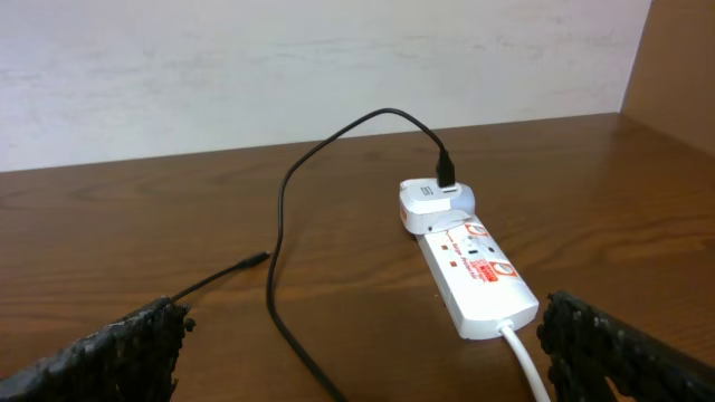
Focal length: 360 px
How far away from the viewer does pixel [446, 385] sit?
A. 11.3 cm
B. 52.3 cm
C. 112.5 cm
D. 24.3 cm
D
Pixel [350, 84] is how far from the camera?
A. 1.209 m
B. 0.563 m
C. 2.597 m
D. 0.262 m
B
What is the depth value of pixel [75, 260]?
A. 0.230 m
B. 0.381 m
B
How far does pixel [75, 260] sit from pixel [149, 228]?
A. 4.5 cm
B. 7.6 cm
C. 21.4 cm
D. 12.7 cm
B
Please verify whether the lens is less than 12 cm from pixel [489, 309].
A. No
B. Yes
A
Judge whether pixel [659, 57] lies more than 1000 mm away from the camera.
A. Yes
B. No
B
